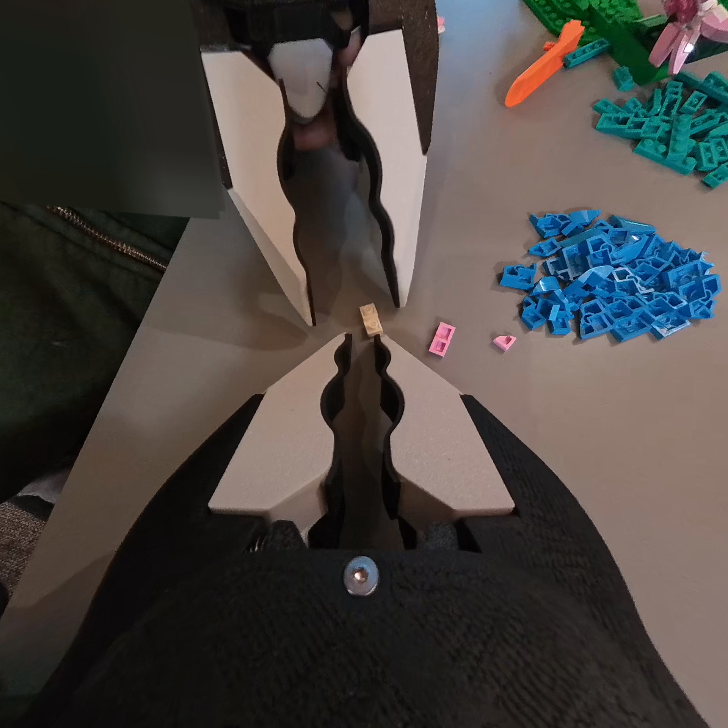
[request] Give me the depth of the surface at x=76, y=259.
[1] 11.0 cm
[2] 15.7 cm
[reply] 2
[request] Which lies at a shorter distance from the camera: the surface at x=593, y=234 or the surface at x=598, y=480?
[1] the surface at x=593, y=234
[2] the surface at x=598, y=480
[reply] 2
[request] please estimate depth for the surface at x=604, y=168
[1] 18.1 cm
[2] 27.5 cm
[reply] 1
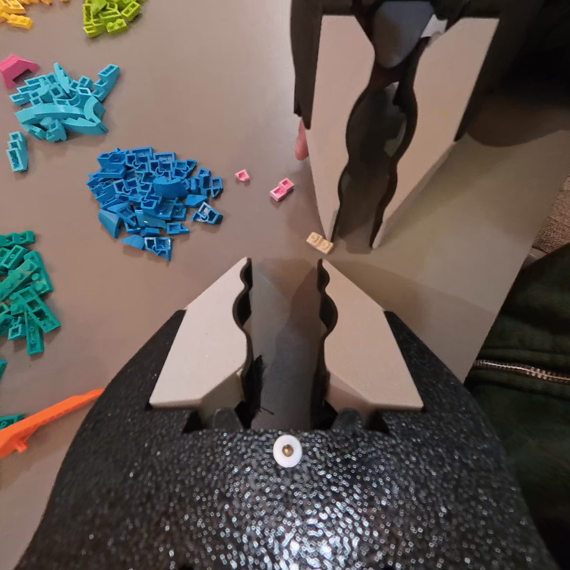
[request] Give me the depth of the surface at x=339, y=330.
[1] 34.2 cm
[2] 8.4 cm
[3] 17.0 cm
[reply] 2
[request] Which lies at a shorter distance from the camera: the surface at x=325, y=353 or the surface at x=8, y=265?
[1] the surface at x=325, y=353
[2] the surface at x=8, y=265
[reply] 1
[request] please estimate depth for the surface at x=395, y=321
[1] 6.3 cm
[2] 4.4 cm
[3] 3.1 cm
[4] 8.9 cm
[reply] 4
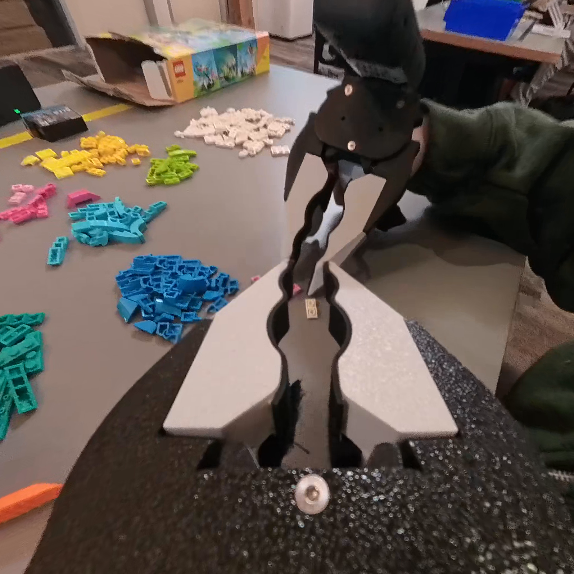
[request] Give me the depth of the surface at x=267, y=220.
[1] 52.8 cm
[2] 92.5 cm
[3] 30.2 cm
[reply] 3
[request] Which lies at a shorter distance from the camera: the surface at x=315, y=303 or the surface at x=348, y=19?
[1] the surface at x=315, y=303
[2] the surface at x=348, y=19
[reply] 2
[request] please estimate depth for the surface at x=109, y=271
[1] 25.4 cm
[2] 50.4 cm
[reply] 1
